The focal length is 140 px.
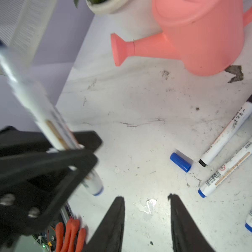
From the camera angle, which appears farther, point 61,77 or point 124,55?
point 61,77

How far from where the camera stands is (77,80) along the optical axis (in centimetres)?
51.8

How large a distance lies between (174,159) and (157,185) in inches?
2.32

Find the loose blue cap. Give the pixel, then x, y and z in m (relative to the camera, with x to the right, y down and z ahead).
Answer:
[180,162], at (0.088, 0.055, 0.218)

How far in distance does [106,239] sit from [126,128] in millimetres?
262

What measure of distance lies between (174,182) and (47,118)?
0.209 m

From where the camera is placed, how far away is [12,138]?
0.128 m

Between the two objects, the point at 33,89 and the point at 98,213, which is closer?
the point at 33,89

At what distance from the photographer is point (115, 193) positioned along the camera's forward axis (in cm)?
31.1

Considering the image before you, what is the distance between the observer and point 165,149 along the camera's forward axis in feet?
0.820

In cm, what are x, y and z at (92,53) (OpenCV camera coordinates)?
(-10.6, -22.5, 48.3)

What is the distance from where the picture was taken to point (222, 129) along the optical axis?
0.193 m

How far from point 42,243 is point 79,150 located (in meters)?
0.494

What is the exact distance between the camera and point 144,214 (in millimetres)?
256

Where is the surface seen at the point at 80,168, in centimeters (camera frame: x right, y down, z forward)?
(-3.3, 3.0, 11.2)

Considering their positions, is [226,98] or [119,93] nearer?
[226,98]

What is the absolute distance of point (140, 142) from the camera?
0.953 feet

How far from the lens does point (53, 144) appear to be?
10.6 centimetres
